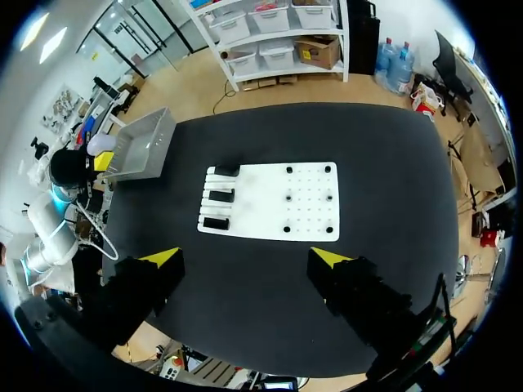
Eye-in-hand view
The picture puts the box at x=143, y=143 at a depth of 59 cm.
The estimated width of the board at x=274, y=200 is 16 cm.
The 3D distance between the board at x=274, y=200 and the box at x=143, y=143 comes to 58 cm.
